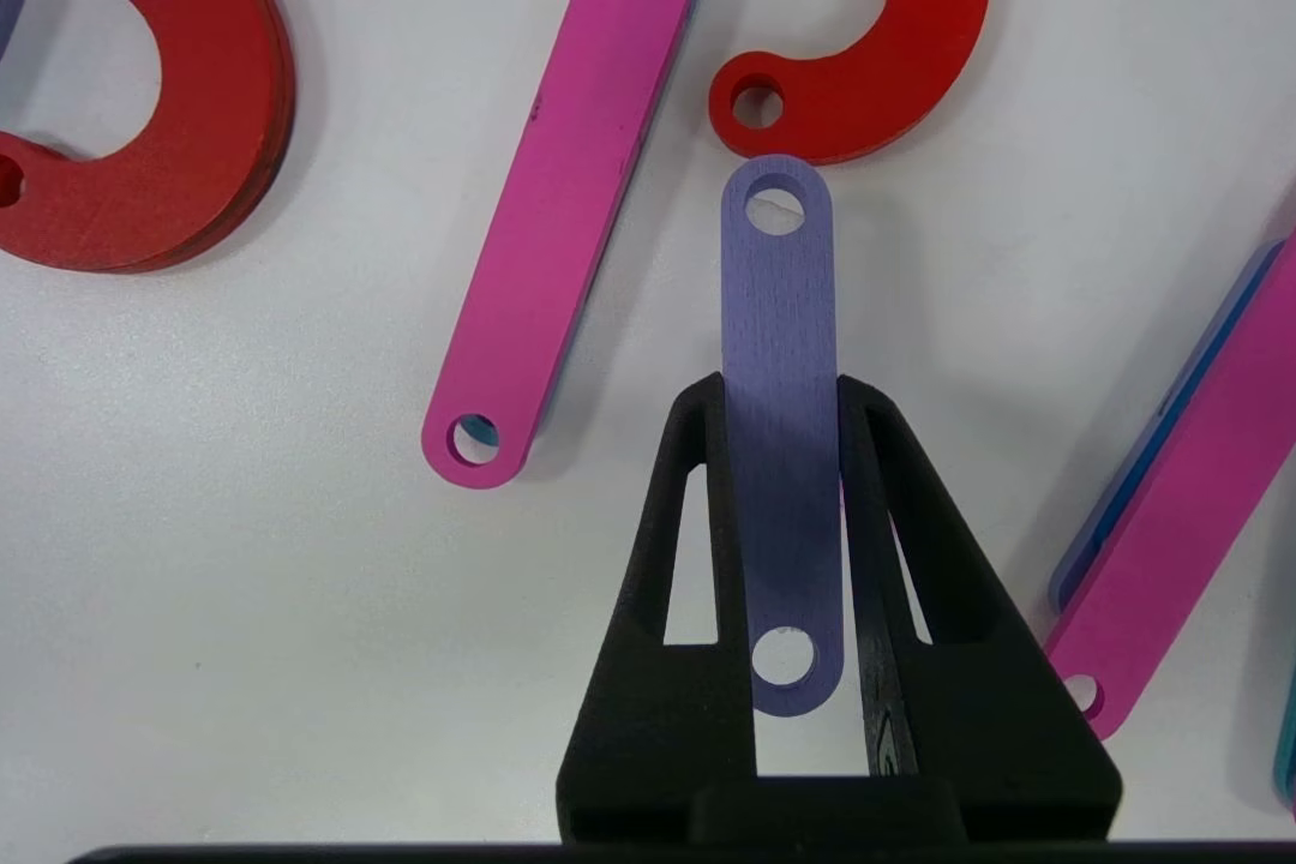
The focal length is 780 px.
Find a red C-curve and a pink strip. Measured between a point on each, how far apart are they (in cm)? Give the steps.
Red C-curve: pixel (855, 87), depth ≈ 14.2 cm
Pink strip: pixel (562, 228), depth ≈ 14.2 cm
Offset across the image ≈ 6.0 cm
Depth offset = 14.2 - 14.2 = 0.0 cm
Straight-line distance = √(offset across the image² + depth offset²) = √(6.0² + 0.0²) = 6.0 cm
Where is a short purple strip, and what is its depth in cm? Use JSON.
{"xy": [778, 359], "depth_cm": 12.1}
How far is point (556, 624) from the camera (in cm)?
15.7
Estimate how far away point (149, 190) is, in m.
0.141
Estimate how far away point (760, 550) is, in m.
0.121
